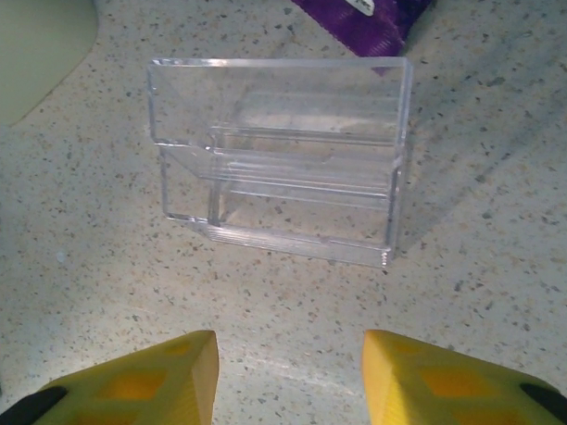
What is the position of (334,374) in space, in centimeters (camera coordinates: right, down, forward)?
(2.8, 8.9, 19.7)

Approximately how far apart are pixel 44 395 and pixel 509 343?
186mm

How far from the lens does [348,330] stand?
0.633 feet

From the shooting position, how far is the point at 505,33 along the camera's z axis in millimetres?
160

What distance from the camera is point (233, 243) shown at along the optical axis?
0.688 ft

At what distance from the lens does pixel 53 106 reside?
245 millimetres

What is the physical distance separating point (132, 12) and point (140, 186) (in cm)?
10.6

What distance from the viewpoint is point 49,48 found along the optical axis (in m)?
0.210

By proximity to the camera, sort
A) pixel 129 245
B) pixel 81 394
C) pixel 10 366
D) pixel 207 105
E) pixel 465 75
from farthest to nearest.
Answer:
pixel 10 366
pixel 129 245
pixel 207 105
pixel 465 75
pixel 81 394

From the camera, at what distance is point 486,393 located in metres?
0.061

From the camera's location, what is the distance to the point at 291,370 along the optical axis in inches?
8.07

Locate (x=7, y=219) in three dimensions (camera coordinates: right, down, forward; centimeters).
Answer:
(-20.5, 0.6, 26.7)

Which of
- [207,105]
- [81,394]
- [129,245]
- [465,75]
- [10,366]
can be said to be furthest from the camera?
[10,366]

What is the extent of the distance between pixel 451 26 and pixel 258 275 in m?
0.158

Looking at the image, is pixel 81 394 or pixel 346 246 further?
pixel 346 246

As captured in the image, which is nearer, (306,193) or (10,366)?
(306,193)

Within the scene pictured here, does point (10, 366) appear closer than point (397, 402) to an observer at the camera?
No

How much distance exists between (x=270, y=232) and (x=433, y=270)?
8.6cm

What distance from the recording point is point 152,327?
0.233 m

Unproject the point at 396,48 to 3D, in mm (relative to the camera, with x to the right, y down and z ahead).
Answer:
(52, -75, 164)

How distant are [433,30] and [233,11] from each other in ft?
0.348

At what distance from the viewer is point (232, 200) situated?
20.9cm

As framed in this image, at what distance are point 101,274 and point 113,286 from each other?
0.012m
